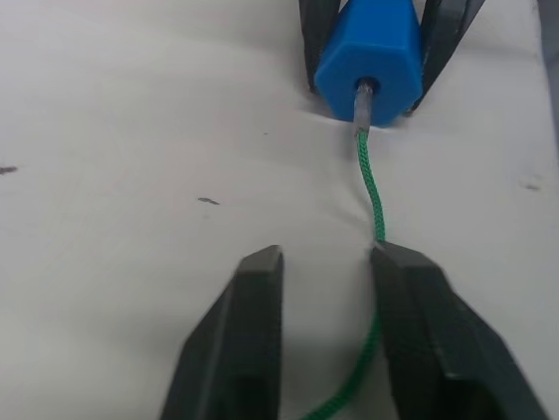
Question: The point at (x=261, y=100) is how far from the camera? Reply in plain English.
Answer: That's 134 mm.

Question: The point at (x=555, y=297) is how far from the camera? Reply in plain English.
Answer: That's 101 mm.

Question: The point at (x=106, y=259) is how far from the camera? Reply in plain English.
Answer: That's 106 mm.

